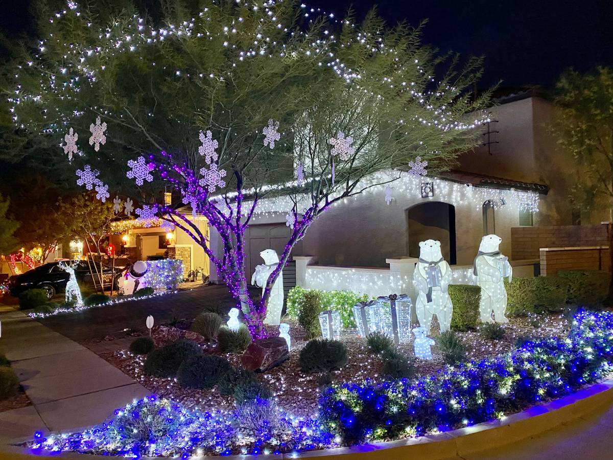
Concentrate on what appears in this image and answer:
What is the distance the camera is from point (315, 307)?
8.86 m

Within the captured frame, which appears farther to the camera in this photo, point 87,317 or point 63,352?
point 87,317

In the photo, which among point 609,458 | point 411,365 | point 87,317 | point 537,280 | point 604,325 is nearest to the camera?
point 609,458

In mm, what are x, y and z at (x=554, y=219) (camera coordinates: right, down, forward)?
(7858, -332, 14523)

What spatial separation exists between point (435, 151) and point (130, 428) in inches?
302

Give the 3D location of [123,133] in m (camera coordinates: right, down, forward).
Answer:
(-3.16, -1.66, 7.91)

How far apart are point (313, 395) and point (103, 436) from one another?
95.0 inches

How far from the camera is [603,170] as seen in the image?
1322cm

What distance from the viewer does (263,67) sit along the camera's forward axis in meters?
7.18

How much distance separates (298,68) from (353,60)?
55.7 inches

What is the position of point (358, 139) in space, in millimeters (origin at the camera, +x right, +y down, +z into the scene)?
(1024, -1763, 8961)

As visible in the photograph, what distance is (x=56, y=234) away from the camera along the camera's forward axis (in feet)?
68.0

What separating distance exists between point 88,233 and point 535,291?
16667 millimetres

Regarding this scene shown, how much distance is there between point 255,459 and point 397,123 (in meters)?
6.68

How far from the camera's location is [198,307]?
1386 centimetres

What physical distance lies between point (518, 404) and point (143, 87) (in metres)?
7.02

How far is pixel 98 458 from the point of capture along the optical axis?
4.15 meters

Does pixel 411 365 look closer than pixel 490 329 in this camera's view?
Yes

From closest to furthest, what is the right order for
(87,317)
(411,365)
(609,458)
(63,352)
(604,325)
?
(609,458) < (411,365) < (604,325) < (63,352) < (87,317)

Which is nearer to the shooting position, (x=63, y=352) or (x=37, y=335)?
(x=63, y=352)

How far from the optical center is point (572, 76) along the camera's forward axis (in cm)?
1338

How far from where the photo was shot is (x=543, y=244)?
12.9 m

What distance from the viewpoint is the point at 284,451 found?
4.18 m
